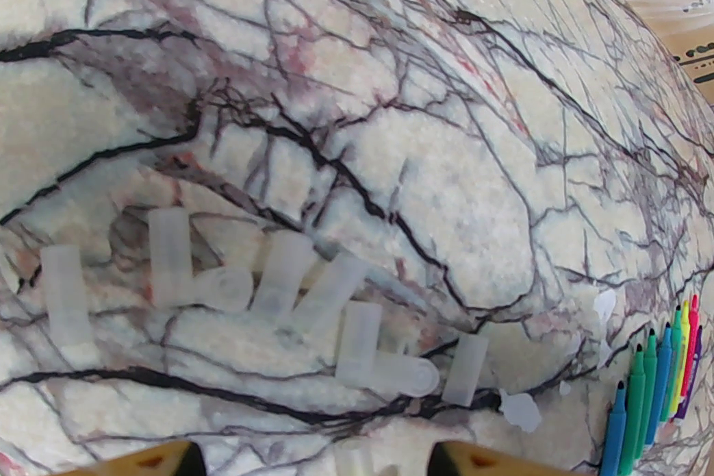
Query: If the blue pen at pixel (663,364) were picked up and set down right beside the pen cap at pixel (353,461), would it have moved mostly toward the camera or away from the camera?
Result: Toward the camera
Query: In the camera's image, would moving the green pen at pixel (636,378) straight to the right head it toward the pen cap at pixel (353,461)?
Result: No
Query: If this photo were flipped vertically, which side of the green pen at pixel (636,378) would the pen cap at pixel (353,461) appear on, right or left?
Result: Left
